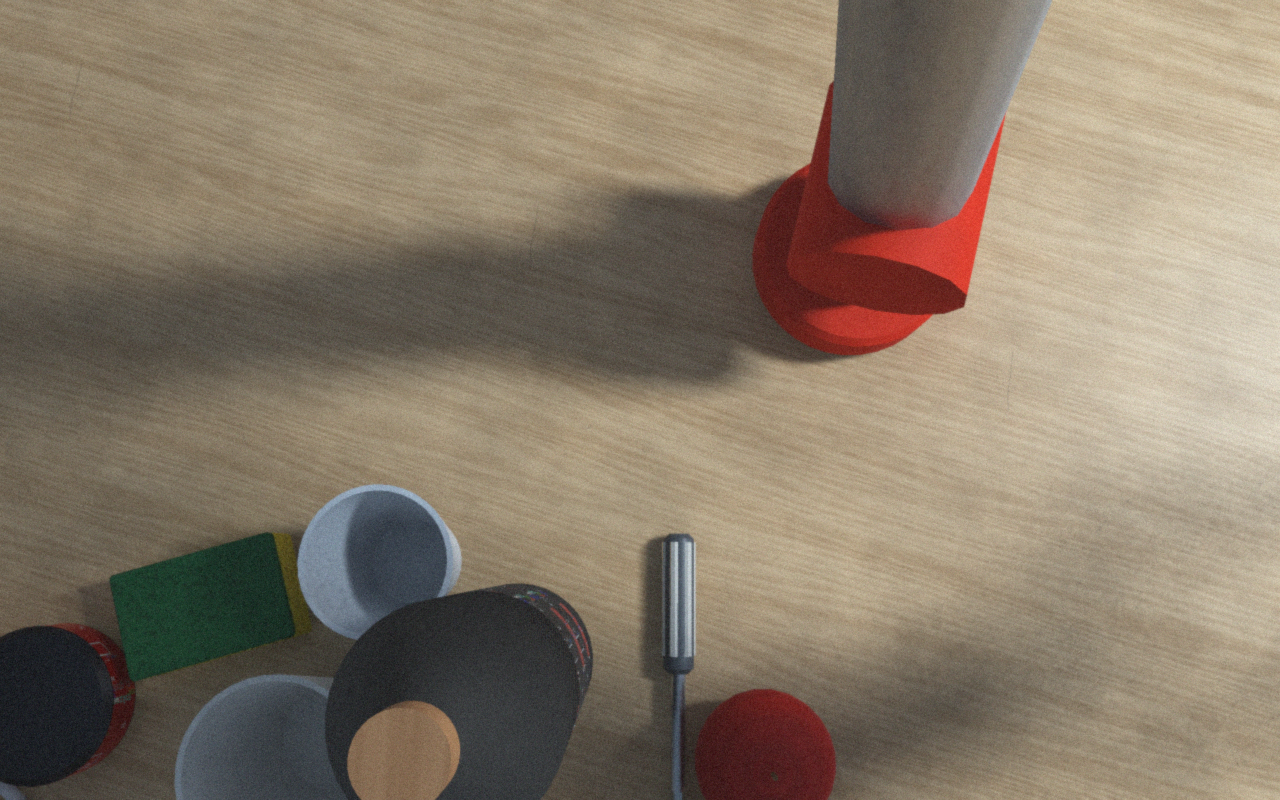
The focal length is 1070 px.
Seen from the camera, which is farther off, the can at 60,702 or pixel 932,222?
the can at 60,702
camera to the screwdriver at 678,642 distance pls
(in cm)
60.2 cm.
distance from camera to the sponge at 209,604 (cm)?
Roughly 58.5 cm from the viewpoint.
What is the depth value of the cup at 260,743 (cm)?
Close to 58.0 cm.
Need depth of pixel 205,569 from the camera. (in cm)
The depth is 58.8 cm.
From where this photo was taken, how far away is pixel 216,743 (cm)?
That's 53.2 cm.
